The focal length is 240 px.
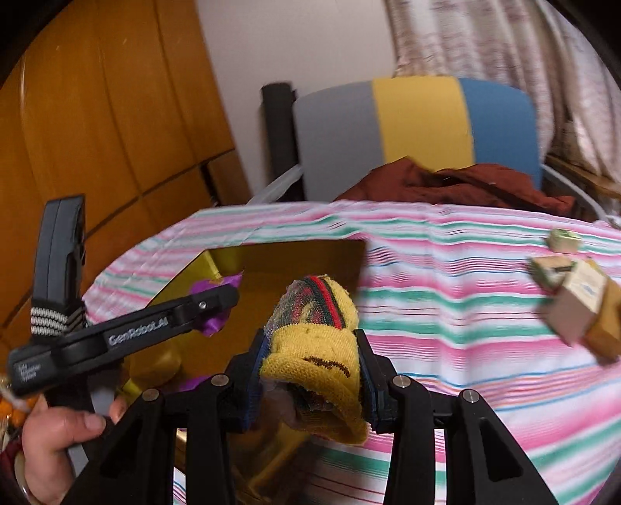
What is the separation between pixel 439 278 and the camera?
254mm

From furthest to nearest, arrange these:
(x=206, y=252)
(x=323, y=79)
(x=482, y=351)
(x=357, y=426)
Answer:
(x=323, y=79) → (x=206, y=252) → (x=482, y=351) → (x=357, y=426)

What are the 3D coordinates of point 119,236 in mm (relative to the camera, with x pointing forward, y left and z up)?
(671, 698, 131)

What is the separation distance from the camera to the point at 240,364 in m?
0.087

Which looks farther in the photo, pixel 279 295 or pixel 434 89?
pixel 434 89

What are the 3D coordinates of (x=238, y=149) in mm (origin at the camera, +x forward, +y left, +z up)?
(1321, 442, 769)

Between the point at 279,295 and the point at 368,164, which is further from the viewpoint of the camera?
the point at 368,164

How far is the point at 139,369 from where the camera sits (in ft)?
0.653

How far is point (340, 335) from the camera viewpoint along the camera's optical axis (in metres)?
0.095

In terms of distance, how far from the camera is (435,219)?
14.31 inches

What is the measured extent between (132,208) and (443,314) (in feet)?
3.279

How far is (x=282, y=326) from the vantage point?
10.0cm

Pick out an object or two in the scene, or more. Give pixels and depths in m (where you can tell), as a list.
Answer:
- striped cloth [466, 310]: 0.213 m
- wooden blocks [574, 294]
- rolled yellow sock [315, 341]: 0.090 m

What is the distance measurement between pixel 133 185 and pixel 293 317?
3.196ft

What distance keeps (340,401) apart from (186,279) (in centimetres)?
33.0

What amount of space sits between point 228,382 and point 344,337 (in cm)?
4.9

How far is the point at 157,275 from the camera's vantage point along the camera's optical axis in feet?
1.534

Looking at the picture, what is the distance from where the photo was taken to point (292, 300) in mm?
108
